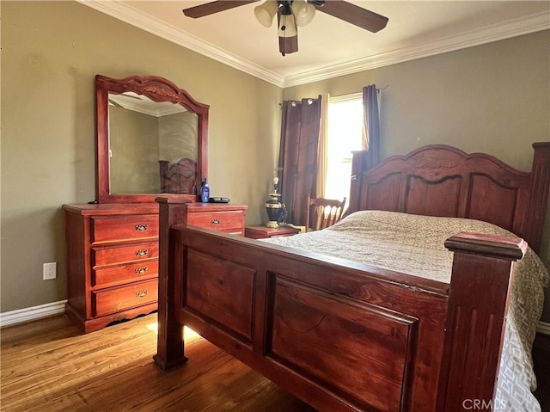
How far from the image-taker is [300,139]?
3.76m

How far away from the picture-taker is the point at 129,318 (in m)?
2.30

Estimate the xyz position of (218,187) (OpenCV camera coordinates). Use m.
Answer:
(-0.65, -0.21, 3.44)

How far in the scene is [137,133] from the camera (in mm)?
2723

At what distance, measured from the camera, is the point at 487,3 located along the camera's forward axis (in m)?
2.20

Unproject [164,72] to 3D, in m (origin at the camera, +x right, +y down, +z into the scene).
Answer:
(-1.06, -1.28, 2.86)

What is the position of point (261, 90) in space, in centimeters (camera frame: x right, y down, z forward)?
(-17, -147, 379)

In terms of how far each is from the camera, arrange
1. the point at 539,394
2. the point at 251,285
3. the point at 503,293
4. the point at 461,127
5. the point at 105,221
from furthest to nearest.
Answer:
1. the point at 461,127
2. the point at 105,221
3. the point at 539,394
4. the point at 251,285
5. the point at 503,293

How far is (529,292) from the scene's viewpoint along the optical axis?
1.69 meters

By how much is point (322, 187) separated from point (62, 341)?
2.79m

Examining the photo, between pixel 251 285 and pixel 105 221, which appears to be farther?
pixel 105 221

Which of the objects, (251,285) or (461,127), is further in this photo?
(461,127)

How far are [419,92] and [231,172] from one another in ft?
7.13

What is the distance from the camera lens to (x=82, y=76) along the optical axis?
2.37 meters

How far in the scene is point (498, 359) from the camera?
27.4 inches

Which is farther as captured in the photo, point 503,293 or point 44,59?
point 44,59

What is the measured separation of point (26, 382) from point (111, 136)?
181cm

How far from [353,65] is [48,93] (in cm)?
290

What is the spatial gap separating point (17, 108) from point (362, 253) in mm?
2556

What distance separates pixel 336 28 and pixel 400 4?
0.57 m

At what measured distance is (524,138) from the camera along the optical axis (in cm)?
241

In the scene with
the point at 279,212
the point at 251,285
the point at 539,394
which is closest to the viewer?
the point at 251,285

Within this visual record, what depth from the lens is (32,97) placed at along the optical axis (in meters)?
2.14
